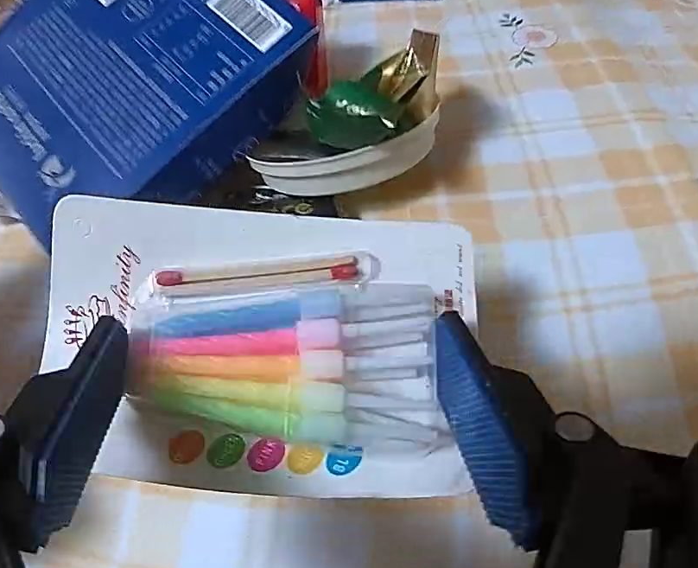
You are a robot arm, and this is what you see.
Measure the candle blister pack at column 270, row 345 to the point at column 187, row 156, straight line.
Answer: Around 0.12 m, point to point.
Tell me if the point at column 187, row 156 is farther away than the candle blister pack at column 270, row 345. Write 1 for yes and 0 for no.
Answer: 1
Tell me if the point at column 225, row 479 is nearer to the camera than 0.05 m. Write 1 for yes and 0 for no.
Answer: 0
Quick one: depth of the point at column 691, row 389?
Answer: Around 0.16 m.
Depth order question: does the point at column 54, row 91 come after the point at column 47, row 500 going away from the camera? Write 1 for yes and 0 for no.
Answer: 1
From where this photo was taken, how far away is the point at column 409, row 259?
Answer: Somewhere near 0.14 m.
